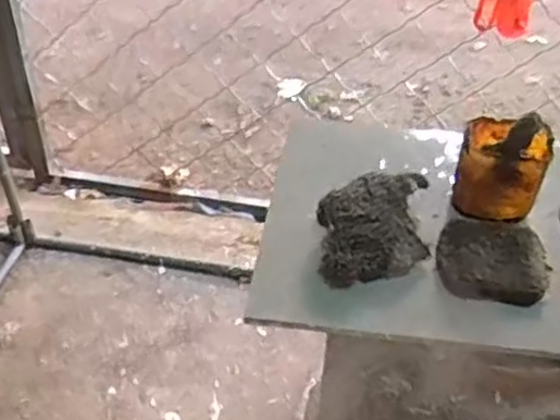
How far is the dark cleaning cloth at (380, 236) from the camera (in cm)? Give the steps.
Opposite edges: (371, 172), (371, 282)
Actual size ≈ 11.9 cm
Size in pixels = 282 - 172 = 110 px
Focal length ≈ 700 px
Distance = focal length × actual size / size in pixels = 700 × 11.9 / 110 = 75.7 cm
